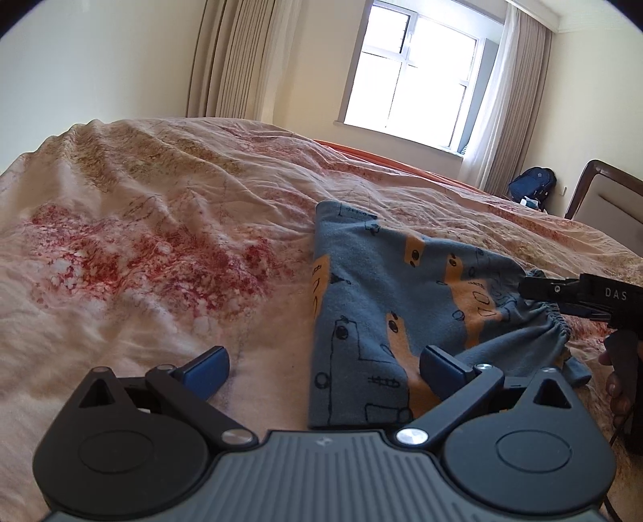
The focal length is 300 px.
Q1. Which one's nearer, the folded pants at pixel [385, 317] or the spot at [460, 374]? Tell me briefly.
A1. The spot at [460, 374], it seems.

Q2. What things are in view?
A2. A blue patterned garment on a floral bedspread, two black grippers, part of a hand, a window with curtains, a dark blue bag and a headboard.

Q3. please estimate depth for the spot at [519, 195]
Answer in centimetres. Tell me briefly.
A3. 207.2 cm.

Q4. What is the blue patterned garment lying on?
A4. A floral bedspread

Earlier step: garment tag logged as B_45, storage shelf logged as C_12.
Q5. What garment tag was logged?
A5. The garment tag was logged as B_45.

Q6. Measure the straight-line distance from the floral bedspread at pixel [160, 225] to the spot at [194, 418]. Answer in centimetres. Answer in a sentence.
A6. It's about 21.3 cm.

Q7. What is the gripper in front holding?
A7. Nothing visible between its jaws

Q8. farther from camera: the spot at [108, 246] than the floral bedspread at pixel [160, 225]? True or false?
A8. False.

